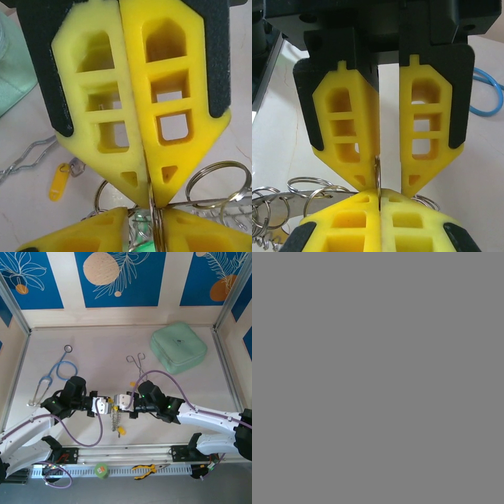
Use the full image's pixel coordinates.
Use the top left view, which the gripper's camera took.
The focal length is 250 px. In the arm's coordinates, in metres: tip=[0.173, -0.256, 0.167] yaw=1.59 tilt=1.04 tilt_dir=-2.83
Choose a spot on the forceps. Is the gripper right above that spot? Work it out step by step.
Forceps: pixel (17, 164)
Spot straight below the gripper: (226, 249)
Offset right in the picture ≈ -0.279 m
Offset up in the picture ≈ 0.124 m
Picture right, in the arm's axes = (cos(yaw), sin(yaw)) = (cos(1.59), sin(1.59)) = (-0.019, 1.000)
Picture up, in the arm's axes = (-sin(yaw), cos(yaw)) = (-1.000, -0.019)
Move = offset right × picture right + offset up × picture up = -0.279 × (-0.019, 1.000) + 0.124 × (-1.000, -0.019) = (-0.119, -0.281) m
Target = tip + move = (0.173, -0.256) + (-0.119, -0.281) = (0.054, -0.537) m
Length of the move = √((-0.119)² + (-0.281)²) = 0.305 m
Lined up (within 0.02 m)? 0.305 ≥ 0.02, so no
